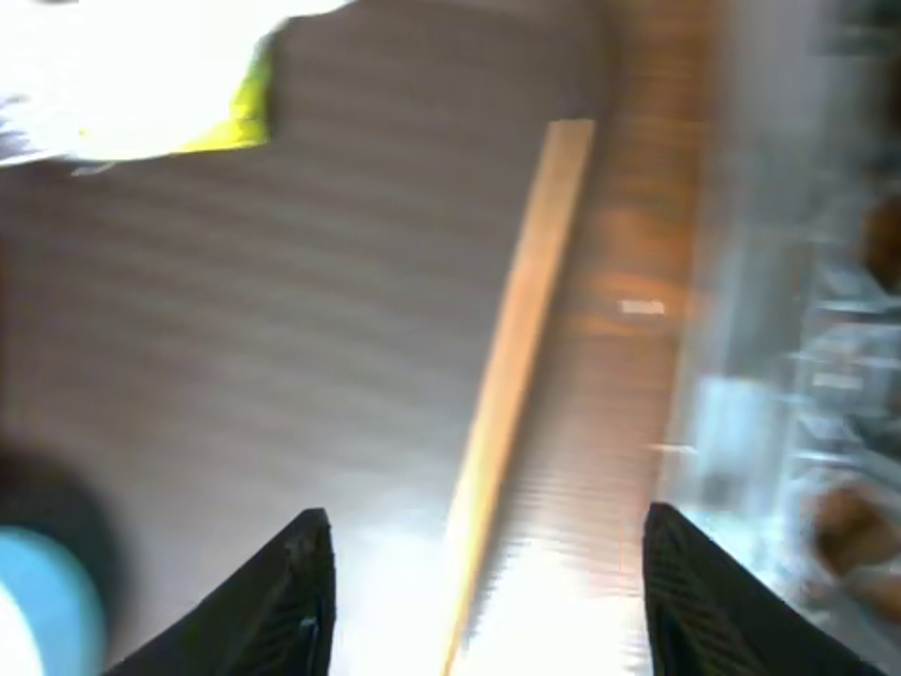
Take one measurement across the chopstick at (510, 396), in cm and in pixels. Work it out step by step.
Real size ≈ 2.0 cm
Edge pixels: (481, 389), (527, 401)
Size in pixels = sqrt((527 - 481)^2 + (401 - 389)^2) = 48 px
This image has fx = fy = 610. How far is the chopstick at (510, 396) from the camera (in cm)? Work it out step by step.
Depth = focal length * real size / size in pixels = 610 * 2.0 / 48 = 25.4 cm
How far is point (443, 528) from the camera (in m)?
0.258
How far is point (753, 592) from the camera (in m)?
0.070
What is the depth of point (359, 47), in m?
0.258
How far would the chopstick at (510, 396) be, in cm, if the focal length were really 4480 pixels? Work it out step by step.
Depth = focal length * real size / size in pixels = 4480 * 2.0 / 48 = 186.7 cm
